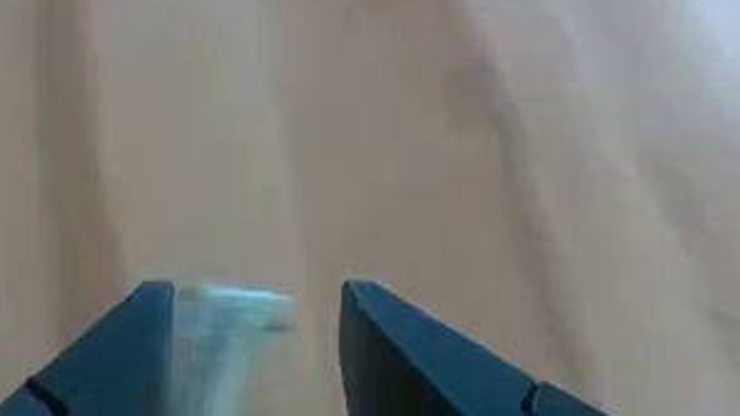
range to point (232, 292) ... 0.175 metres.
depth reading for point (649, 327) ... 0.203 metres.
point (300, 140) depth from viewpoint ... 0.197 metres.
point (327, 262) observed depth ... 0.186 metres.
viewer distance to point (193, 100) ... 0.194 metres.
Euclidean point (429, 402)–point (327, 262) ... 0.110 metres.
